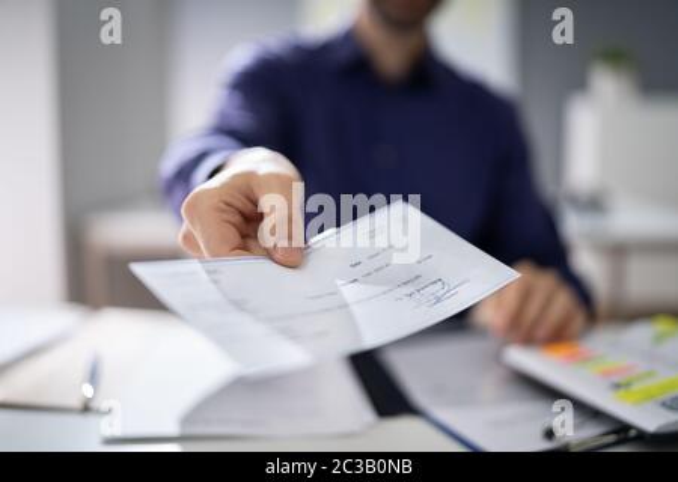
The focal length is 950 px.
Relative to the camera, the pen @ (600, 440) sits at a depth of 702 mm.
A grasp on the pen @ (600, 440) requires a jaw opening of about 9 mm.
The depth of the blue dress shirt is 1218 mm.
